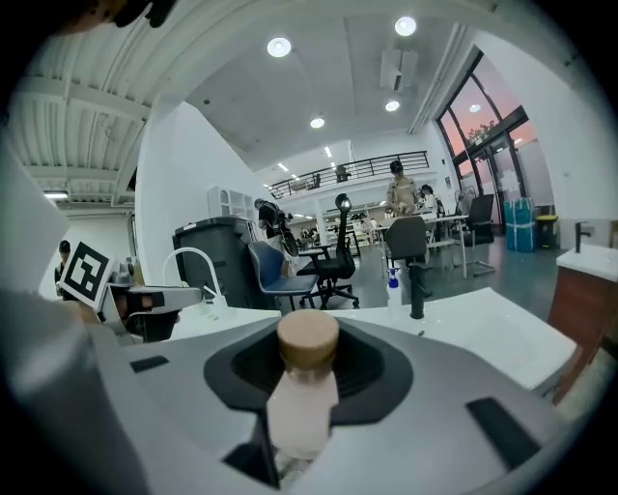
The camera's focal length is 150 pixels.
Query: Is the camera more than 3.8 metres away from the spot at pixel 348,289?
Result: no
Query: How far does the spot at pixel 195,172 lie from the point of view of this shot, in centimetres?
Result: Its depth is about 178.7 centimetres.
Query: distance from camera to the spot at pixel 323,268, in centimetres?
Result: The camera is 132.6 centimetres from the spot at pixel 323,268.
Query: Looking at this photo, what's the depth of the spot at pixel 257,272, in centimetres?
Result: Roughly 100.0 centimetres.
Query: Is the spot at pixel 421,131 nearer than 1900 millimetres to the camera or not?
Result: no
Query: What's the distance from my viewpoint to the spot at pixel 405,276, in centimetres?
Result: Roughly 169.8 centimetres.
